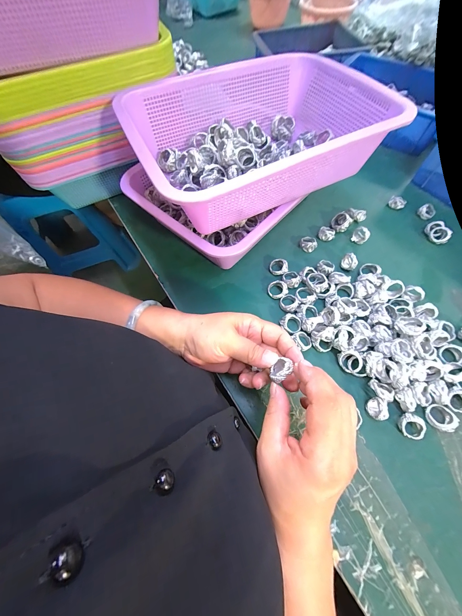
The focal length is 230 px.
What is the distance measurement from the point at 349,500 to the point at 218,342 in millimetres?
210

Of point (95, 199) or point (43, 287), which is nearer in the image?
point (43, 287)

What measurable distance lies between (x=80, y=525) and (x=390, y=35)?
0.96 meters

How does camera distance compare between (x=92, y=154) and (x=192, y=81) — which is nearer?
(x=192, y=81)

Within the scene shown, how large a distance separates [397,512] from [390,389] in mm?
116

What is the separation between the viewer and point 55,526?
0.09 meters

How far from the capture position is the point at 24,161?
1.010ft

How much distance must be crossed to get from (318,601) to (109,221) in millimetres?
1232

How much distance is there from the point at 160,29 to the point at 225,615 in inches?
21.37

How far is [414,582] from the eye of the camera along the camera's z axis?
209mm

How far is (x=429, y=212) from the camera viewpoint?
395 mm

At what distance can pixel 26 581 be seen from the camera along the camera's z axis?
7.8cm

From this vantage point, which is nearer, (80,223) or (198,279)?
(198,279)

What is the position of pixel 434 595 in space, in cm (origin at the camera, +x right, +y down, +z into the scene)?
(18.1, 25.6, 20.6)

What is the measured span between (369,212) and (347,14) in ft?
2.08

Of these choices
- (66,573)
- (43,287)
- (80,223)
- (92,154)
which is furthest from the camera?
(80,223)

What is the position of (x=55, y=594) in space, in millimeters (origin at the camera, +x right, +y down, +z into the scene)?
(-60, 98, 79)

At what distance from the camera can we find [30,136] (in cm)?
28.8

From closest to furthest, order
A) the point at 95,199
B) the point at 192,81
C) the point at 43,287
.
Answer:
1. the point at 43,287
2. the point at 192,81
3. the point at 95,199

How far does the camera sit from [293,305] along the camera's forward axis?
1.037ft

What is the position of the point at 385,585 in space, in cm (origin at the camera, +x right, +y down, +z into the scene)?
(14.0, 25.0, 20.8)

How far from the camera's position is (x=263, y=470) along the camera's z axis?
0.17 meters

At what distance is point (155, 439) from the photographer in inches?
5.36
